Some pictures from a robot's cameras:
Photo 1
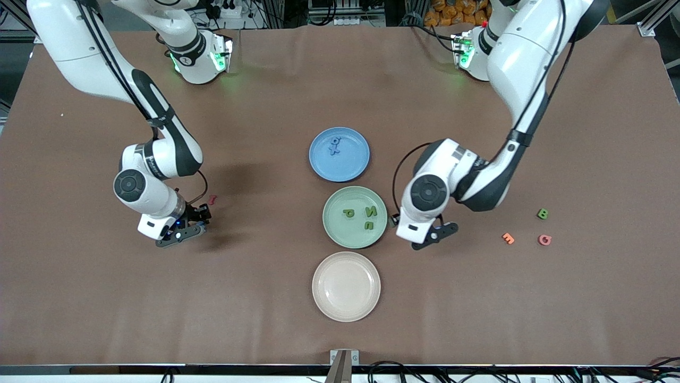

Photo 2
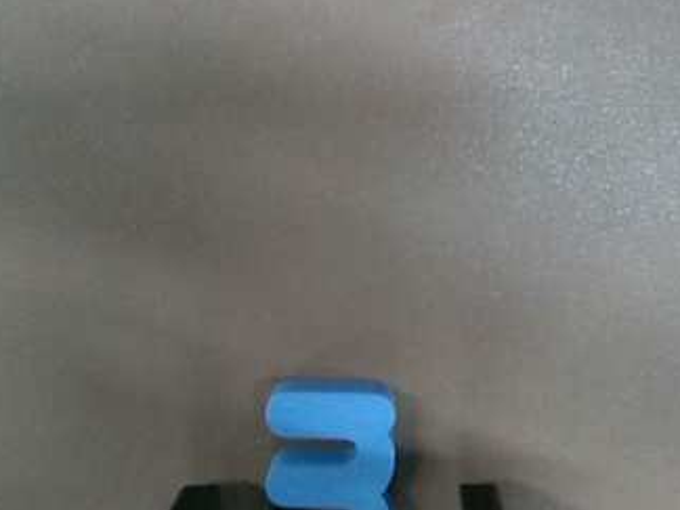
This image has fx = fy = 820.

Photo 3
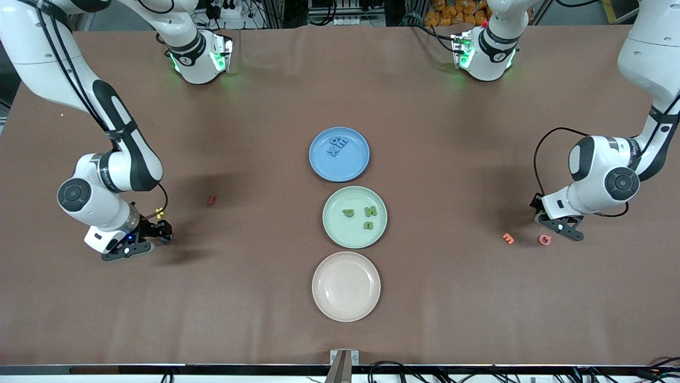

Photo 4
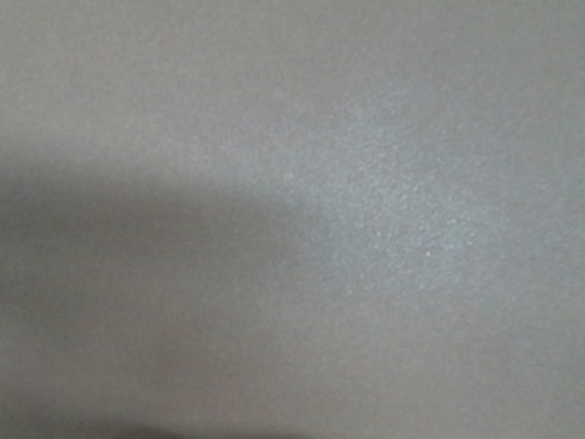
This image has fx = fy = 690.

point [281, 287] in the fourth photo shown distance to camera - 0.181 m
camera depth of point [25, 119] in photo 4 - 0.173 m
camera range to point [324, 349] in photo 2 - 0.157 m
